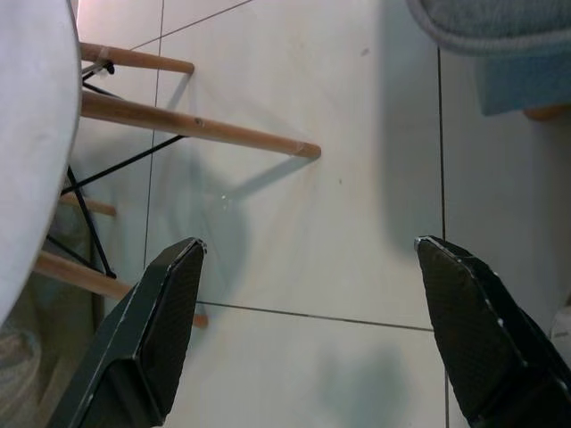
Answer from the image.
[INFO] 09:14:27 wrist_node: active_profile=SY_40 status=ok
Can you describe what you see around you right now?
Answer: I'm looking down at a pale tiled floor between my two black gripper fingers. On the left is a piece of furniture with a white curved top, round wooden legs and thin black braces. At the top right is part of a blue-grey piece of furniture that looks upholstered.
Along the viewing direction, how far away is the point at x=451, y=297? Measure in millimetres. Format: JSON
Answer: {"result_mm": 89}
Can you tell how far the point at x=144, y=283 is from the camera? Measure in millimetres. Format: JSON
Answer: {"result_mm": 80}
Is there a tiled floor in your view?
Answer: Yes, the floor in view is made of pale tiles with dark lines between them.
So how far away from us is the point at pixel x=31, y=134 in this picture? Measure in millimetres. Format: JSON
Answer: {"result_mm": 241}
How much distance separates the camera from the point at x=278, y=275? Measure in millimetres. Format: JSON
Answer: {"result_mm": 622}
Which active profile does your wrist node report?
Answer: The active profile is SY_40.
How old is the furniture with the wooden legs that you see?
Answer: I can't tell how old it is from this photo.
